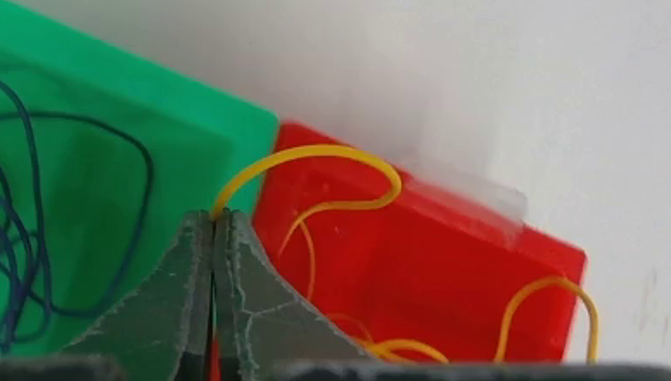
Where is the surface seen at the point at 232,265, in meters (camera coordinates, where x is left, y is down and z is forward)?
(0.015, 0.011, 0.110)

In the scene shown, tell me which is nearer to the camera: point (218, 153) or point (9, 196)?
point (218, 153)

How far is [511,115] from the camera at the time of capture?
0.337m

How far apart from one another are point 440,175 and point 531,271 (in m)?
0.085

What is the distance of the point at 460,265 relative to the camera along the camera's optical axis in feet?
0.808

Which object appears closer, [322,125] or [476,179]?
[322,125]

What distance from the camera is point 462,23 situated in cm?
31.7

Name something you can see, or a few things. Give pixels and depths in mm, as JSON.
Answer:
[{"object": "red bin", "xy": [460, 258], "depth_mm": 243}]

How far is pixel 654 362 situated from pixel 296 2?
269mm

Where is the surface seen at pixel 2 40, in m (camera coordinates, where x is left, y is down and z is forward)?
(0.066, -0.030, 0.140)

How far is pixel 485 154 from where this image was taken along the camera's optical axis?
0.330 meters

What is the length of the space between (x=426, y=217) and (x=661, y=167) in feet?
0.784

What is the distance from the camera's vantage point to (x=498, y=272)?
24.0 cm

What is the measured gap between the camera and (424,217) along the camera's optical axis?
207 millimetres

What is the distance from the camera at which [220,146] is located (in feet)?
0.568

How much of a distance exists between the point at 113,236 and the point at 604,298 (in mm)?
252

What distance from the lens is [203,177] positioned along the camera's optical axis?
178mm

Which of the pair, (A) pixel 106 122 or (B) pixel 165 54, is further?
(B) pixel 165 54
